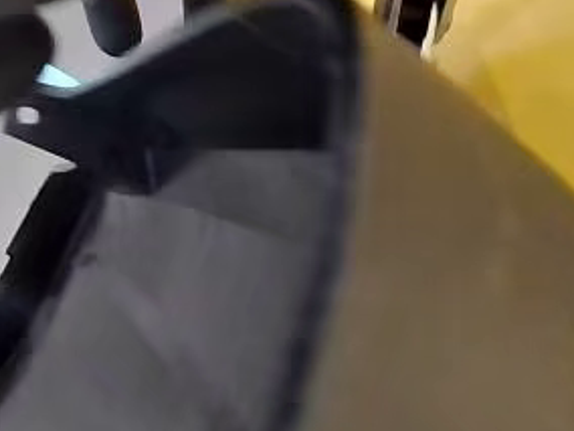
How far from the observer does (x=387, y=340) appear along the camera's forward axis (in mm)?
67

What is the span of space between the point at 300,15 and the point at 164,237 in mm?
94

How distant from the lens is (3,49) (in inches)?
2.47

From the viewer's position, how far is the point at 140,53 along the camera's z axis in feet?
0.47

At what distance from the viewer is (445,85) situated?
0.09 meters

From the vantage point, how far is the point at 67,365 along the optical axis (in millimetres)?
172

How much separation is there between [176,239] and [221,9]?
73 millimetres

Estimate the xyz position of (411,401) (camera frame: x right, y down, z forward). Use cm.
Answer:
(1.2, 1.8, 6.5)

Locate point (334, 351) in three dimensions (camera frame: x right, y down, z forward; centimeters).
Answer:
(0.5, 1.4, 6.9)

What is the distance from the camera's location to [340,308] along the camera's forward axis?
7.0cm

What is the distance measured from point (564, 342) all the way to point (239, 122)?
0.08 metres

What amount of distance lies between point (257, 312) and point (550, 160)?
0.08 m

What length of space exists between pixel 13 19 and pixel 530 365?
66mm

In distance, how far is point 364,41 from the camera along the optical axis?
8.2cm

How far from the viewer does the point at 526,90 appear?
0.18m

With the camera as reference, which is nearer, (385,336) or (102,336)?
(385,336)

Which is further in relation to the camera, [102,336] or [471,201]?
[102,336]

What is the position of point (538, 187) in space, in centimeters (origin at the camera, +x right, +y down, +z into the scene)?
(3.9, -0.5, 10.1)

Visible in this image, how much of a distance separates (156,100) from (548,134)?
3.95 inches

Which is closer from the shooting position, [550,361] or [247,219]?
[550,361]

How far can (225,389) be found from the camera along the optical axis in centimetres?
13.2
